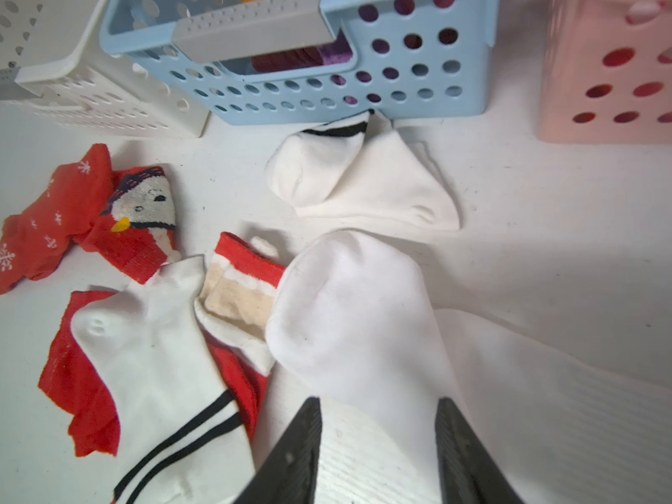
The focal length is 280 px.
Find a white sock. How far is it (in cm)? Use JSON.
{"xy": [352, 330], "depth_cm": 14.5}
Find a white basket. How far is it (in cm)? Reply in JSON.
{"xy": [98, 92], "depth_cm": 18.6}
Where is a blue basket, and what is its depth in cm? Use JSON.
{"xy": [428, 76], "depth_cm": 13.6}
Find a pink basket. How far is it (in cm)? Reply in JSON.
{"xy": [659, 71], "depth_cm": 9.4}
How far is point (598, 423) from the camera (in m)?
0.12
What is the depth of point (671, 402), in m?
0.11
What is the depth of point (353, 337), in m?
0.14
